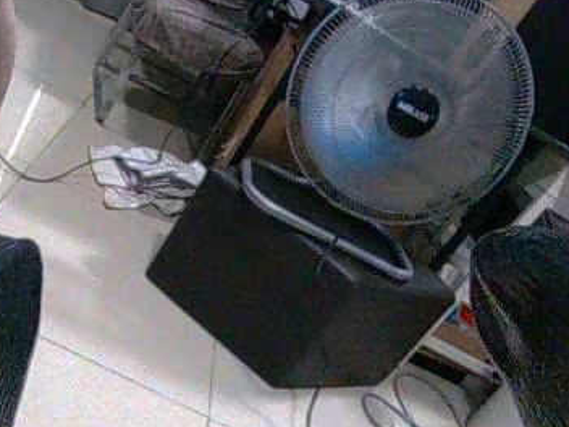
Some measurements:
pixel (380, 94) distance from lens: 4 feet
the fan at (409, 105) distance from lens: 4 feet
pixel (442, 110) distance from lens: 4 feet
